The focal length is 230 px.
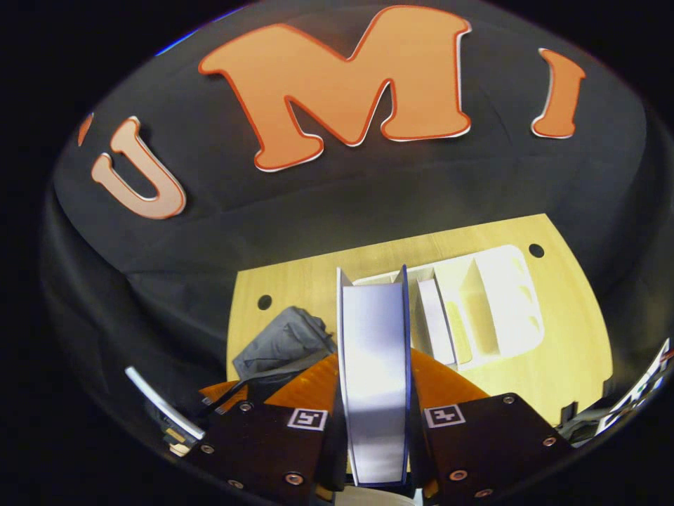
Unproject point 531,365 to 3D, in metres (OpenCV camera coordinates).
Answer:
(0.447, 0.305, 0.314)

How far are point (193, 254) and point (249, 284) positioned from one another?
23.9 cm

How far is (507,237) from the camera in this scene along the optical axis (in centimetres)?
54.2

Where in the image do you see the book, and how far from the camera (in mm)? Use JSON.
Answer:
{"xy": [373, 365], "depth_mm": 99}

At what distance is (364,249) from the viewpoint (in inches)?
26.40

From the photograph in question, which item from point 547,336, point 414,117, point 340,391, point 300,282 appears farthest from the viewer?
point 300,282

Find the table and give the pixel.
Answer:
[570,344]

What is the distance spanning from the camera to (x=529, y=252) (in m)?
0.487

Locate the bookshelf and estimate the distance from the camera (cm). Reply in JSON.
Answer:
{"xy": [500, 301], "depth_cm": 31.9}

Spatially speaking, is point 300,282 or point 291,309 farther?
point 300,282

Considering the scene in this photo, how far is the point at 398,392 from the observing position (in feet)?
0.296

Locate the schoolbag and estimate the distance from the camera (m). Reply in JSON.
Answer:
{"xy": [285, 341], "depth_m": 0.505}

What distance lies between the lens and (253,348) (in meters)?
0.520

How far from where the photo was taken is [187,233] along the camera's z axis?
47.0 cm

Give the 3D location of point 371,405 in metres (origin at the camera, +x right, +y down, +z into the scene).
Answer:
(0.014, 0.088, 0.089)

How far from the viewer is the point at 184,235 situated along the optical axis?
473 mm

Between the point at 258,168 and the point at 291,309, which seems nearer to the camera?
the point at 258,168

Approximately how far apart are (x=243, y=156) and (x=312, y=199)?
0.175 meters

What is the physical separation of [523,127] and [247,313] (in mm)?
885

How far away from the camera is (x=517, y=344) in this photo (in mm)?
276

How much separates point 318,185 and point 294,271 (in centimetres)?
37.3
